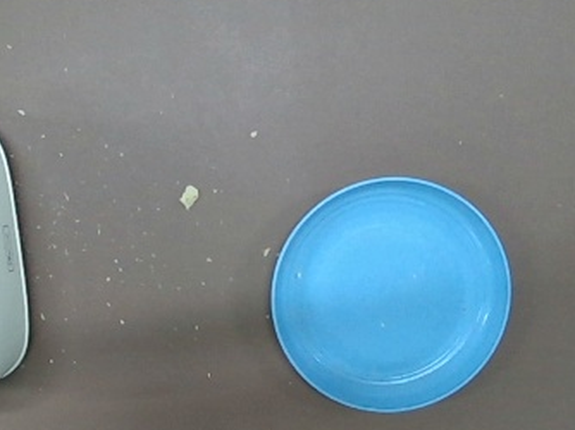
For grasp planning: is the width of the blue plate at (x=391, y=284) less than 100 millimetres? Return JSON.
=> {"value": false}
Which way, right or left, should the blue plate at (x=391, y=284) be shifted to be centred horizontally in the image? Return JSON.
=> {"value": "left"}
